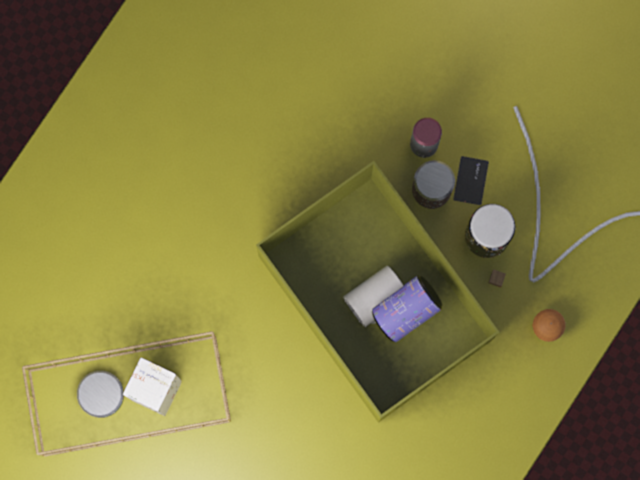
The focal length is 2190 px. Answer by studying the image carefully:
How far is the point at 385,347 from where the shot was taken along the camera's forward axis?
4.055 metres

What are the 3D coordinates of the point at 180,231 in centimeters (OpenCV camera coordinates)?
(-26.0, -1.6, 408.7)

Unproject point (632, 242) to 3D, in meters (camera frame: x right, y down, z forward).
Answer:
(0.582, 0.005, 4.084)

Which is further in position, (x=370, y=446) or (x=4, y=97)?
(x=4, y=97)

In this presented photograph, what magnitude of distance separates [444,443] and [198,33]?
0.896 m

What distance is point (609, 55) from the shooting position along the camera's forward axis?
4.131 m

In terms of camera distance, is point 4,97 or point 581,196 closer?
point 581,196

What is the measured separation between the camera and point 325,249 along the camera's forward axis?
4.080m

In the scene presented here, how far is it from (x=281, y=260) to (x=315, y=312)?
116 mm

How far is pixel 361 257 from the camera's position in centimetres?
407.7

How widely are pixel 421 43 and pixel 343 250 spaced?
1.379 feet

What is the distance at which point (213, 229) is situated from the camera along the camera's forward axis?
408.8 centimetres

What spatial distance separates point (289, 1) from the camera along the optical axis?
4.145 meters

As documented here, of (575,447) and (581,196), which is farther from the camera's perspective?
(575,447)

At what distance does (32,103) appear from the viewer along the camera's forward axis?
4.957 metres

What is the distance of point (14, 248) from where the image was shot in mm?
4083

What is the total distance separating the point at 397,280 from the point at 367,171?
205 mm

